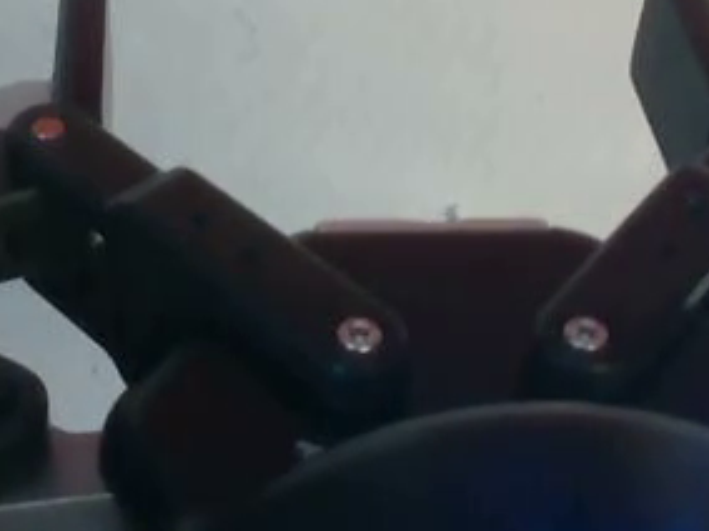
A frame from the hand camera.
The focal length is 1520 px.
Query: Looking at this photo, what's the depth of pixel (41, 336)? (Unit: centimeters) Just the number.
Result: 58
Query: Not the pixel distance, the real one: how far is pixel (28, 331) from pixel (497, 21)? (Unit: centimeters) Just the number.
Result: 22
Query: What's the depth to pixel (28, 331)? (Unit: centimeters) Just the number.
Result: 58
